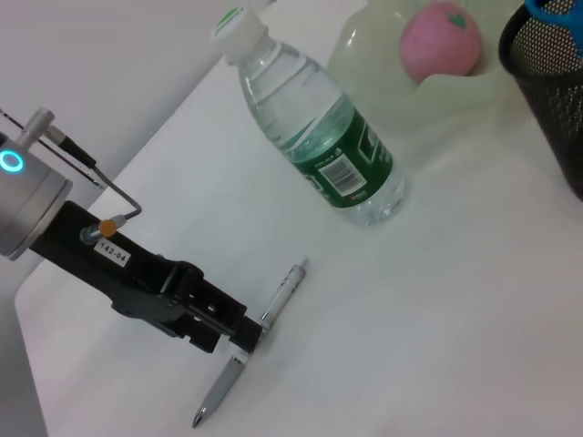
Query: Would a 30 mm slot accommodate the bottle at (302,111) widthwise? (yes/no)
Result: No.
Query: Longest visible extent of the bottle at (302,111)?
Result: About 17.8 cm, I think.
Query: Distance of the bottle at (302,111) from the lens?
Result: Roughly 35.0 cm.
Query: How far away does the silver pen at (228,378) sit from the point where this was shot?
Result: 39.8 cm from the camera.
